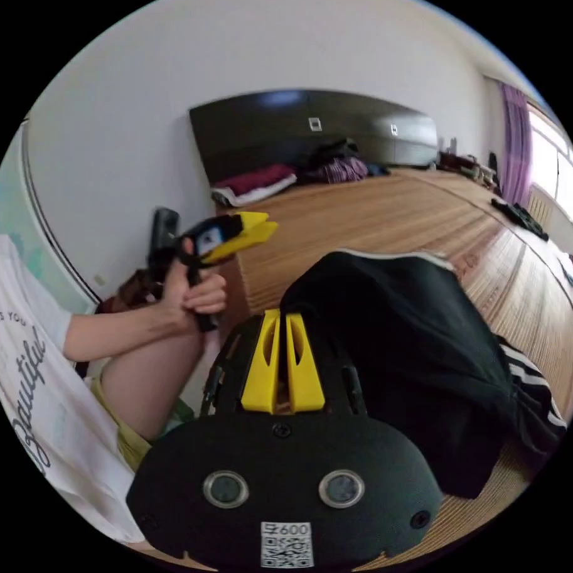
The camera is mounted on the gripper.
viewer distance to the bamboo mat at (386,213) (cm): 52
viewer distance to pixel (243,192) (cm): 69
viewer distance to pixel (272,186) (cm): 75
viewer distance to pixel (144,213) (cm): 105
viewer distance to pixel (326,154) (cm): 82
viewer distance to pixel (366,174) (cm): 84
